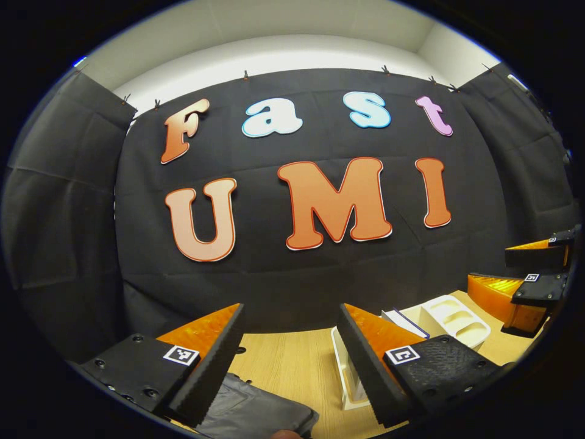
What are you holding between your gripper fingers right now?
Nothing

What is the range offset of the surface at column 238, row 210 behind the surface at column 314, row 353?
about 0.209 metres

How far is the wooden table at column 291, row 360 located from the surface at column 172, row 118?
about 1.060 metres

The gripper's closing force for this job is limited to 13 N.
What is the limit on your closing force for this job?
13 N

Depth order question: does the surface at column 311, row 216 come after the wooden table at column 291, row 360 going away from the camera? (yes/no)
yes

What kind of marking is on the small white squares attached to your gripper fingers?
Black-and-white square marker patterns

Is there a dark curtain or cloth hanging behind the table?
Yes, a black cloth hangs behind the table.

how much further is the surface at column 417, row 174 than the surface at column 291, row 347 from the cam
about 0.117 metres

